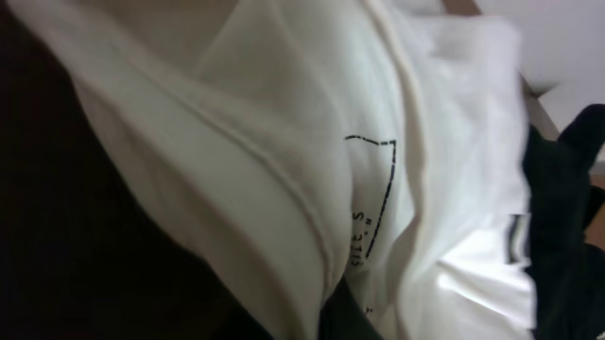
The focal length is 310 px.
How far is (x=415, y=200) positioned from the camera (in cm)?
17.2

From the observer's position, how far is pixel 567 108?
1.219ft

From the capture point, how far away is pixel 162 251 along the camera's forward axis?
3.37 inches

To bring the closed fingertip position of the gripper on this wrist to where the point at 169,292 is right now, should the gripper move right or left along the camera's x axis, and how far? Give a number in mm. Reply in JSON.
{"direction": "left", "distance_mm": 36}

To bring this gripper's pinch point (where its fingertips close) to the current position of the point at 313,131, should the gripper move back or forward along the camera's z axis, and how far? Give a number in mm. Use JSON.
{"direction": "forward", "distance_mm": 28}

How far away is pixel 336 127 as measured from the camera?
133 mm

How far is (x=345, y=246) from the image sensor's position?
0.426 feet

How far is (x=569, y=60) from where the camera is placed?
29.0 cm

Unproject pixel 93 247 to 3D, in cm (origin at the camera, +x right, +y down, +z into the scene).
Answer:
(-5.1, 2.0, 7.5)

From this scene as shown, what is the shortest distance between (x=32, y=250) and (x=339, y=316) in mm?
69

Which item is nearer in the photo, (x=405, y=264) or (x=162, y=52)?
(x=162, y=52)

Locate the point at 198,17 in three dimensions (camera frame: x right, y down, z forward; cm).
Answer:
(-3.1, -4.7, 9.5)

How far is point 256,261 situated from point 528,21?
0.296 m

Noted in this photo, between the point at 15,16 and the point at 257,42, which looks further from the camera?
the point at 257,42

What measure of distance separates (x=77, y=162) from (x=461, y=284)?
227 mm

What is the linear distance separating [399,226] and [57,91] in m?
0.149

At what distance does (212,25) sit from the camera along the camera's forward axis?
9.8 centimetres

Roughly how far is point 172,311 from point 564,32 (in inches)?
13.67

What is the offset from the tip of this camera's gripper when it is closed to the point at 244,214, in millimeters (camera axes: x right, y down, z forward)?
(-18, -20, 4)

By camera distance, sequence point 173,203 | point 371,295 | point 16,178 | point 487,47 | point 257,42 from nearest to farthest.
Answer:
point 16,178 → point 173,203 → point 257,42 → point 371,295 → point 487,47

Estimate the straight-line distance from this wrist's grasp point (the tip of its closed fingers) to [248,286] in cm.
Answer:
1.7

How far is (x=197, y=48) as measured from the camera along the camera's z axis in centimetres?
9.7

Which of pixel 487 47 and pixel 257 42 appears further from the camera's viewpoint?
pixel 487 47

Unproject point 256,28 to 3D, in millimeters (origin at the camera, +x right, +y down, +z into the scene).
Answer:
(-15, -50, 110)

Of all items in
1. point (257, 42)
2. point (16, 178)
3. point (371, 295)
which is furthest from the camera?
point (371, 295)

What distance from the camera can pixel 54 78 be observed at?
0.071 metres

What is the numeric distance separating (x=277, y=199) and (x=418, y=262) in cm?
10.6
